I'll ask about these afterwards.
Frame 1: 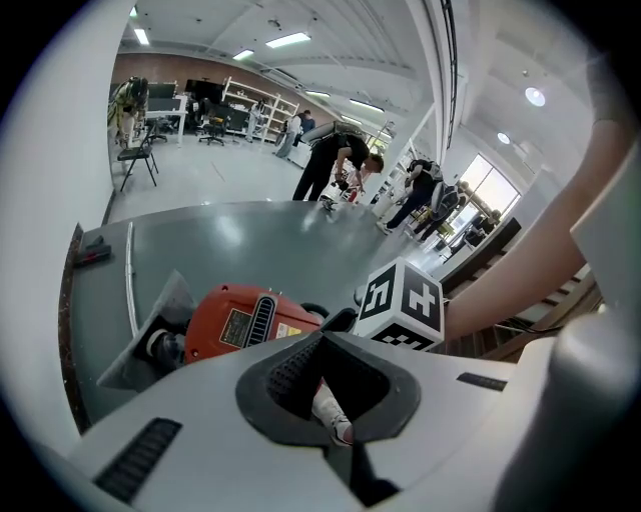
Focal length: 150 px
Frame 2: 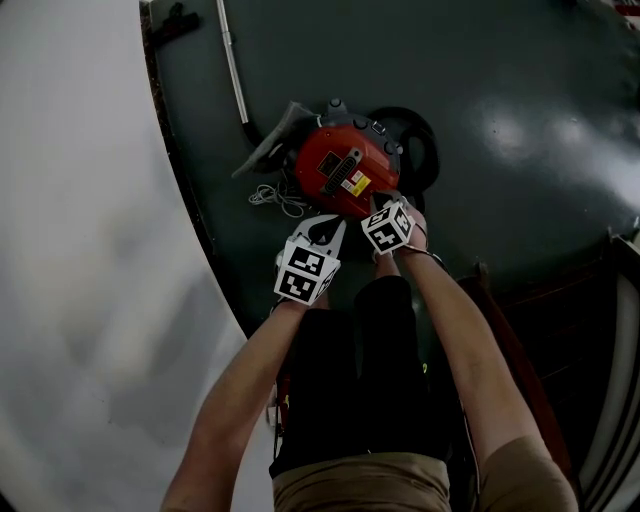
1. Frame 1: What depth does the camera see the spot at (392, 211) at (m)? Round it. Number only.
2.8
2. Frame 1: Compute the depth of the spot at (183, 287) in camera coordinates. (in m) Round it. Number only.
0.3
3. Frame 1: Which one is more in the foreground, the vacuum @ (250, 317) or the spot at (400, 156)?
vacuum @ (250, 317)
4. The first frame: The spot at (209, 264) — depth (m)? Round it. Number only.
0.7
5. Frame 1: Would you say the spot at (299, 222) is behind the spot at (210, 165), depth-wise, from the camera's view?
no
